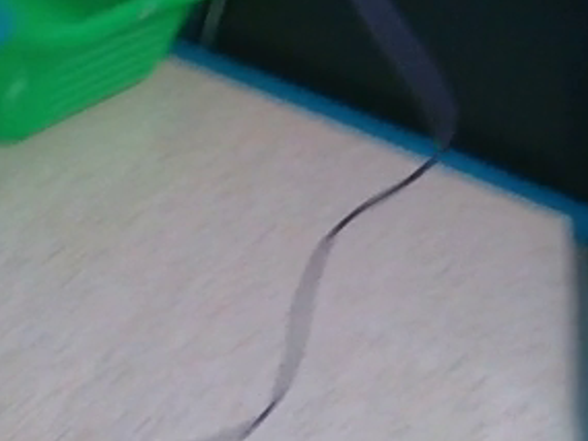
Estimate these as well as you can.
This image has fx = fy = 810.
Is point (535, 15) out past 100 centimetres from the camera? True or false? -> False
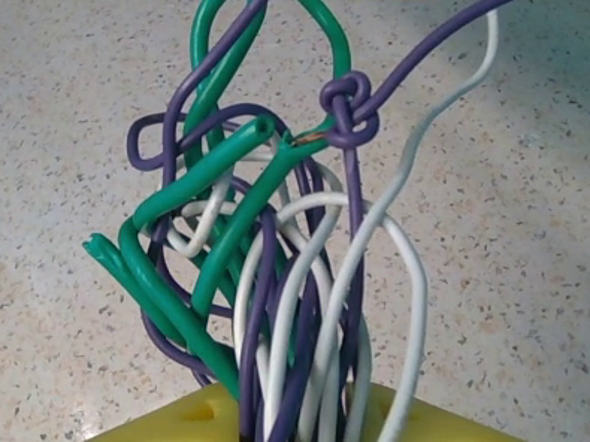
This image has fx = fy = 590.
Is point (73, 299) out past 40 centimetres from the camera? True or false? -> False
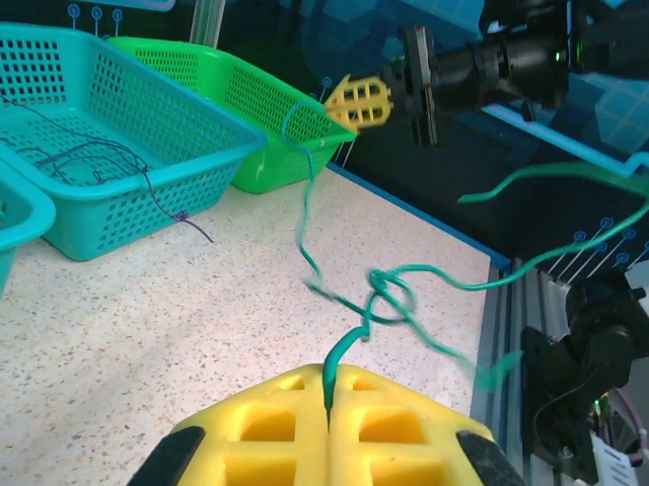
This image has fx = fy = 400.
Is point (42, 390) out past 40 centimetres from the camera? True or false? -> False
